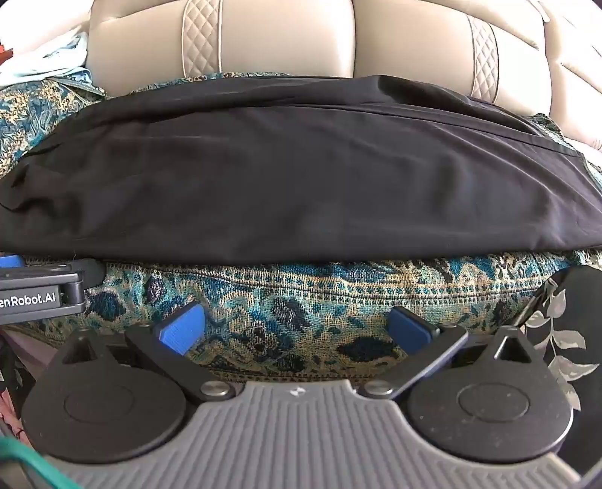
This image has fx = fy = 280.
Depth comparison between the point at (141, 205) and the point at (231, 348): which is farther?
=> point at (141, 205)
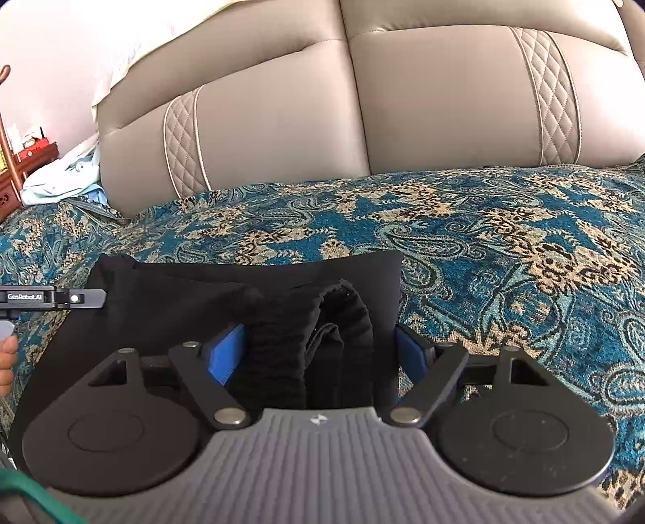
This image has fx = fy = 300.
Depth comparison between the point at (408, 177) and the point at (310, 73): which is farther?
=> point at (310, 73)
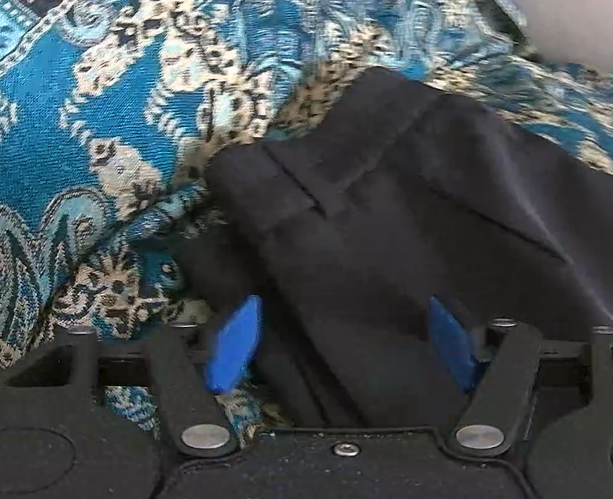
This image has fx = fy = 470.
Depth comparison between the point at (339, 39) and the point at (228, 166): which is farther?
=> point at (339, 39)
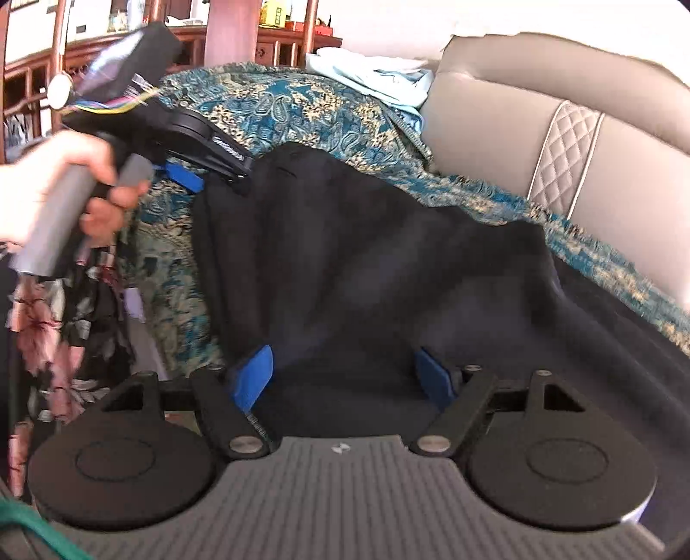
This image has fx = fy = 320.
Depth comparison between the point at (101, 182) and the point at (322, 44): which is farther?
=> point at (322, 44)
